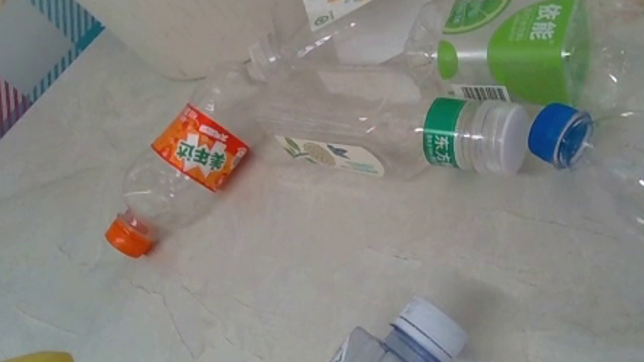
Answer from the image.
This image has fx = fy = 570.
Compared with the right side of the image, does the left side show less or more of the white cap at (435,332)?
less
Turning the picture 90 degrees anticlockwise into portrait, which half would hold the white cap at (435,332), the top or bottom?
top
